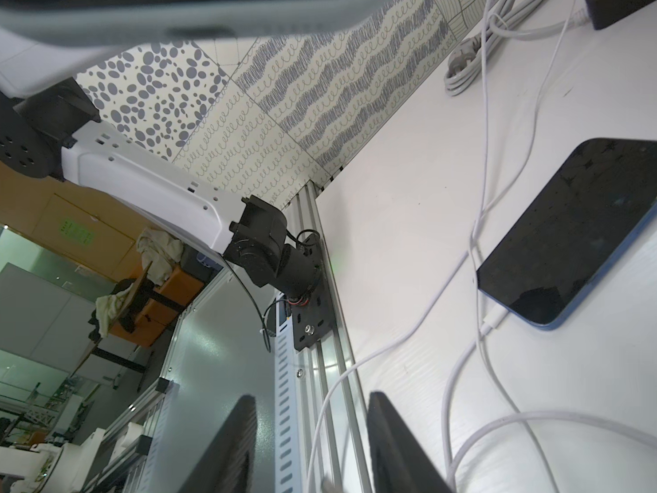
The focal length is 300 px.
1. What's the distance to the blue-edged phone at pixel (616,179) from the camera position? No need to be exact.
0.22 metres
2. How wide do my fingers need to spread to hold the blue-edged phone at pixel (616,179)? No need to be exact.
0.07 metres
